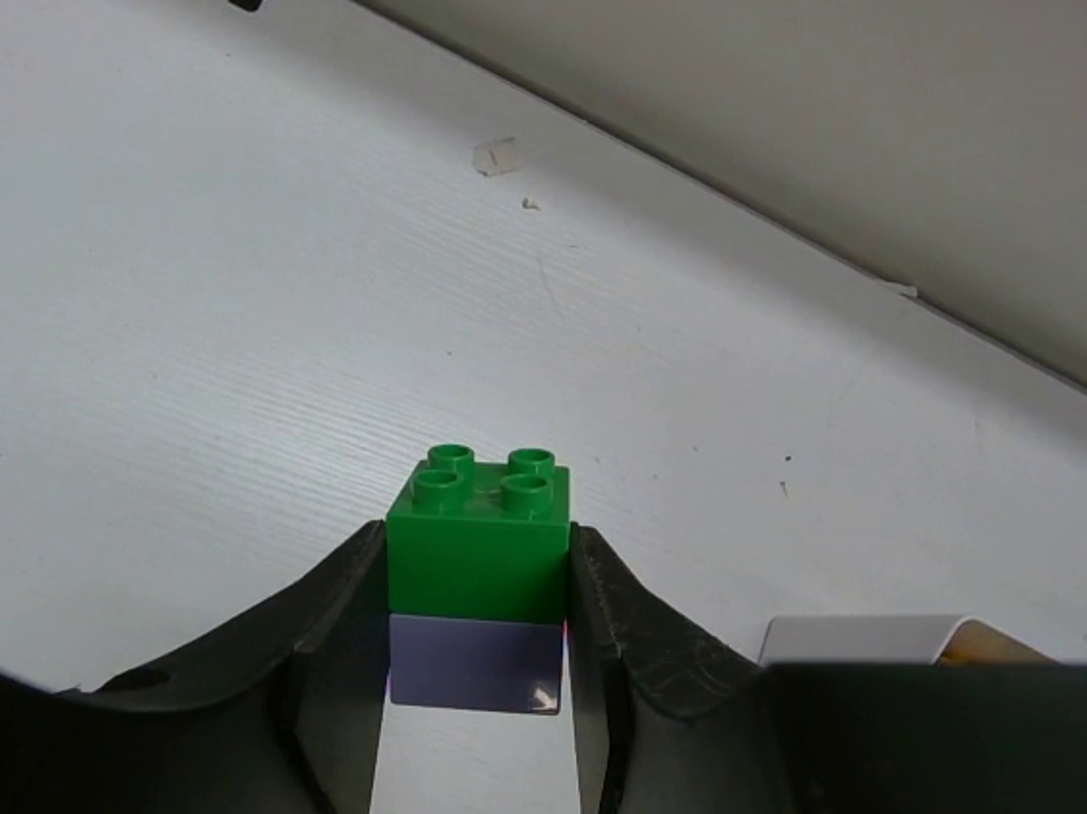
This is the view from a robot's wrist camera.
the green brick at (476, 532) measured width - 3.1 cm.
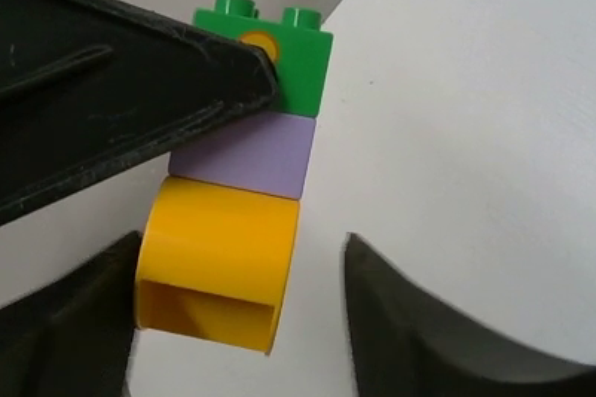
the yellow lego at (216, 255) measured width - 3.1 cm.
